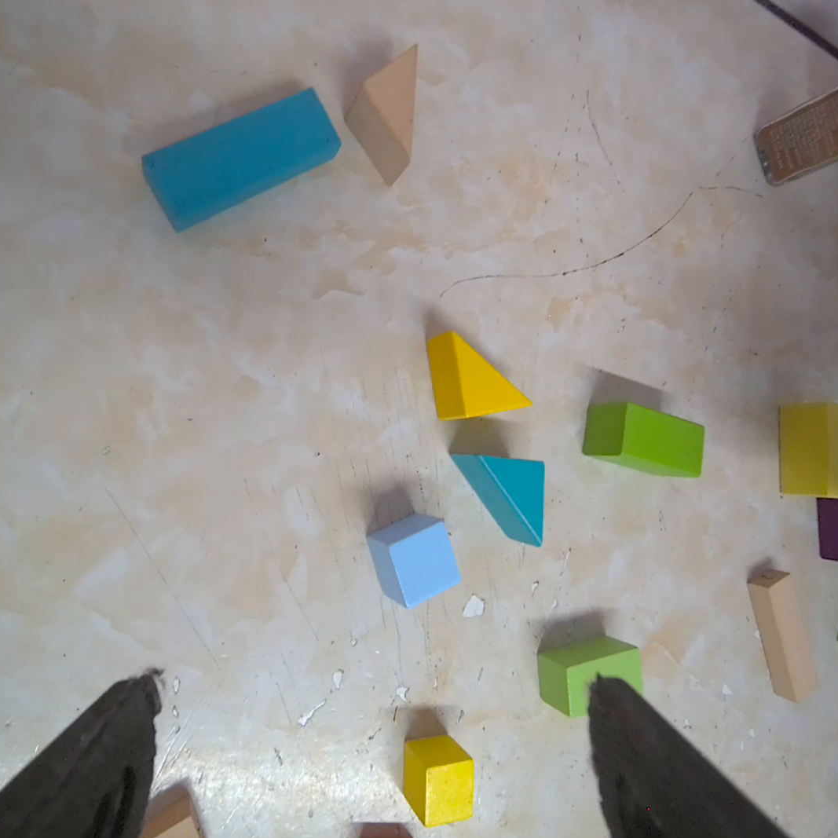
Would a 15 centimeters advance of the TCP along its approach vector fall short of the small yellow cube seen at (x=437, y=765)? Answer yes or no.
No

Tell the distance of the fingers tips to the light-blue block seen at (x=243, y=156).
I estimate 22.5 centimeters.

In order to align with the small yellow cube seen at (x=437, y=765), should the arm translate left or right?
Going by the photo, right.

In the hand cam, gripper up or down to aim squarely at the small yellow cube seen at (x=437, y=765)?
It's down.

